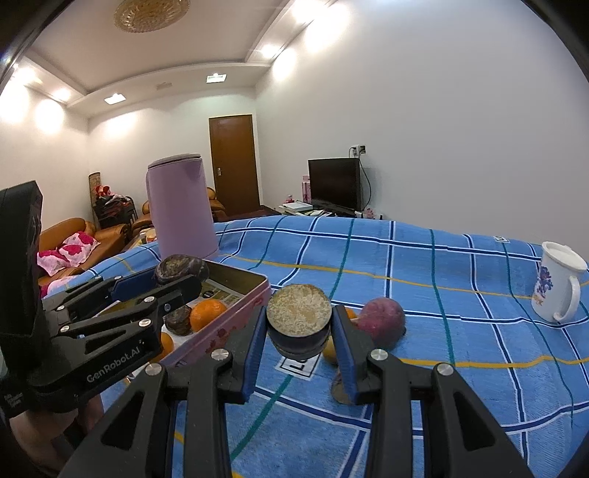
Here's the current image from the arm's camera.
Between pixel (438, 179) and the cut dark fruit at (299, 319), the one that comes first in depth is the cut dark fruit at (299, 319).
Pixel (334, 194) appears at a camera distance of 2.0 m.
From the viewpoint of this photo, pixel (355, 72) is 1.4 m away.
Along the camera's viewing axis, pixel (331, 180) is 2.0 m out.
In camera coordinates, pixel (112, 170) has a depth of 3.0 m.
